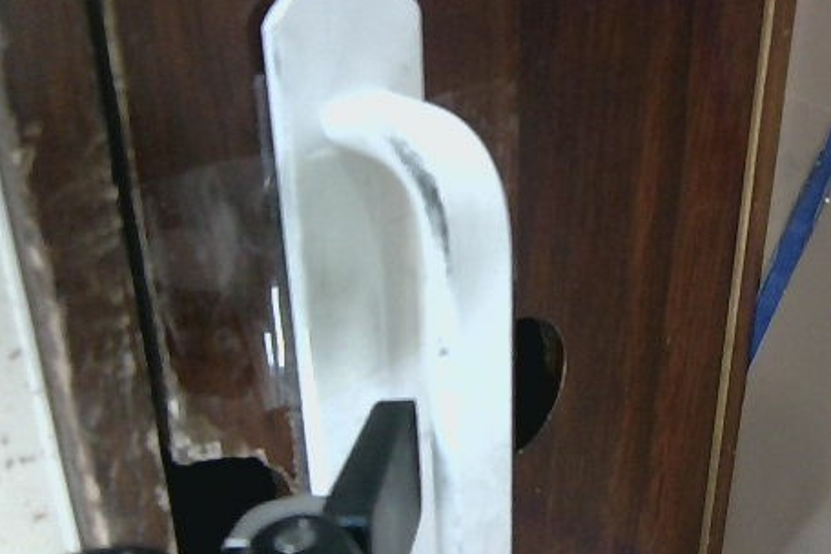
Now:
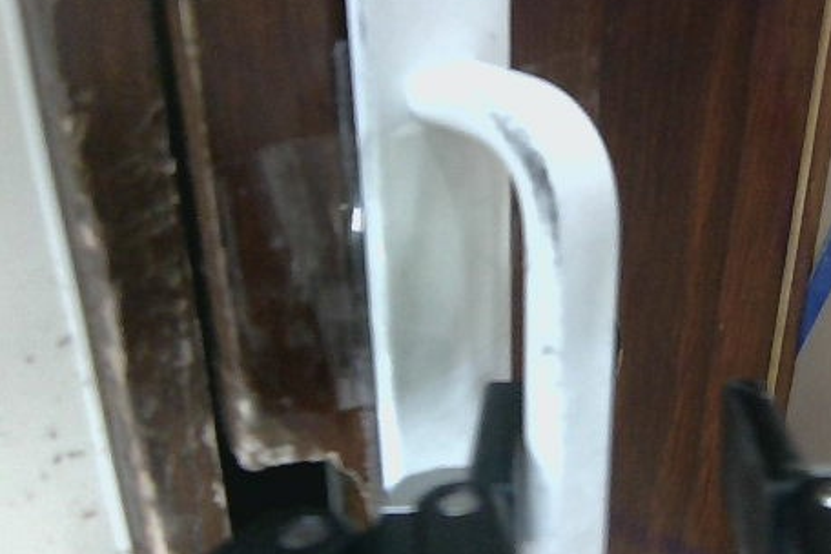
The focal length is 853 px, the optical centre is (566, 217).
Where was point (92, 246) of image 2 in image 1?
[39, 267]
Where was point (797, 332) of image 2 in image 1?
[746, 347]
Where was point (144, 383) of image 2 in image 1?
[89, 393]
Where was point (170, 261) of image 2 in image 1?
[113, 280]
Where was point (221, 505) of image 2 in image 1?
[165, 508]
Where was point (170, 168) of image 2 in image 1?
[112, 195]
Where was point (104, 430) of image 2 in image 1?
[54, 437]
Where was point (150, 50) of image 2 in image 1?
[92, 88]
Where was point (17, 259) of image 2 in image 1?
out of view
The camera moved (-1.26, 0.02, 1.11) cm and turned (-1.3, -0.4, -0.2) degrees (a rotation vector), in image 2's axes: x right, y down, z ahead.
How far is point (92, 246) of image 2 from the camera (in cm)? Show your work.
In image 1: (39, 267)
Lens distortion: small
Without the rotation = (39, 267) rotated by (1.3, 0.4, 0.2) degrees = (48, 246)
Disparity in x = 48 - 92 = -44 px
Pixels from centre = 48 - 566 = -518 px
Depth = (focal length × move right - pixels from centre × move ahead) / disparity = (853 × (-1.26) - (-518) × 1.11) / (-44) = (-1074.78 - (-574.98)) / (-44) = -499.8 / (-44) = 11.4 cm
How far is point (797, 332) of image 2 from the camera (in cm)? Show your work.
In image 1: (746, 347)
Lens distortion: small
Without the rotation = (746, 347) rotated by (1.3, 0.4, 0.2) degrees = (751, 328)
Disparity in x = 751 - 797 = -46 px
Pixels from centre = 751 - 566 = 185 px
Depth = (focal length × move right - pixels from centre × move ahead) / disparity = (853 × (-1.26) - 185 × 1.11) / (-46) = (-1074.78 - 205.35) / (-46) = -1280.13 / (-46) = 27.8 cm
